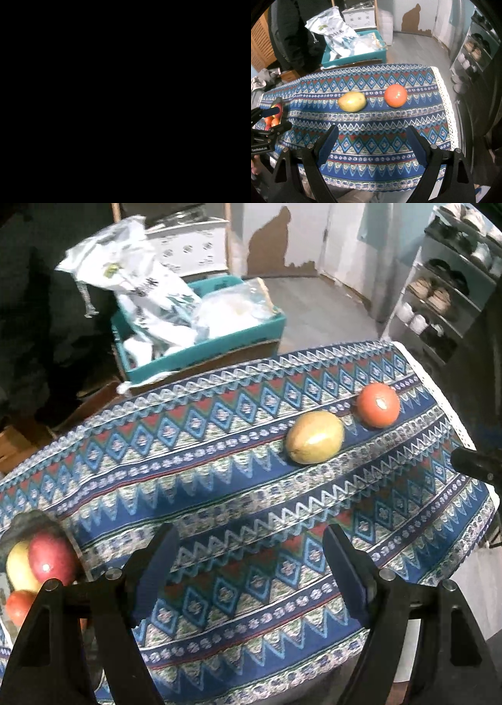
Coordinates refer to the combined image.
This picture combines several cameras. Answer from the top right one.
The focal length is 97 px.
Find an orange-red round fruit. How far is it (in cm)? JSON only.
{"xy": [396, 95], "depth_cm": 25.1}
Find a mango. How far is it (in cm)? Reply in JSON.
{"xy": [352, 101], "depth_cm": 25.2}
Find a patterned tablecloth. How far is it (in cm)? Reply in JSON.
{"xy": [376, 140], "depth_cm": 25.0}
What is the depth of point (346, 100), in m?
0.252
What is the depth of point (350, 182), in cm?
17.3
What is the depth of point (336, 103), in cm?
31.4
